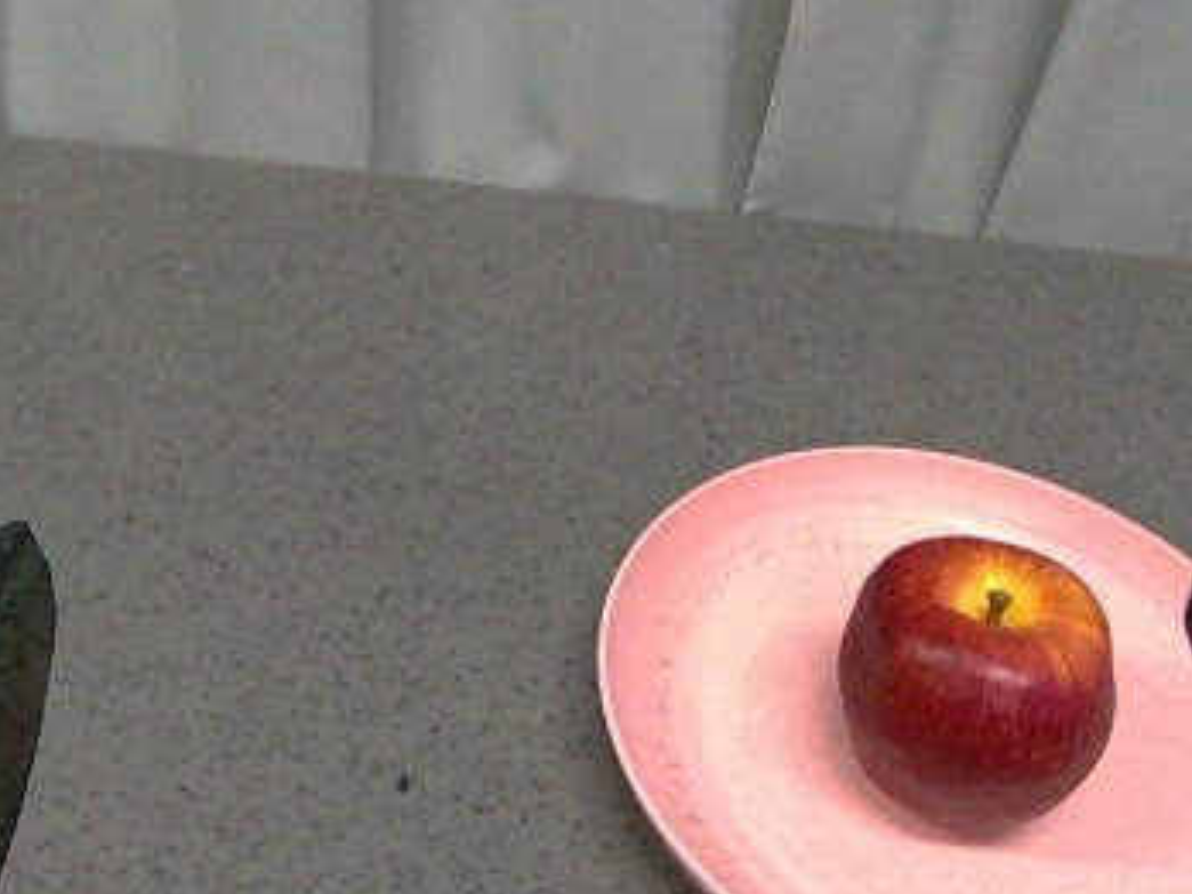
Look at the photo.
1. Would turning the camera right reduce the error in centring the apple?
Yes
2. If a printed copy of the photo were rotated by 180 degrees twice, where would the apple be, right or left?
Right
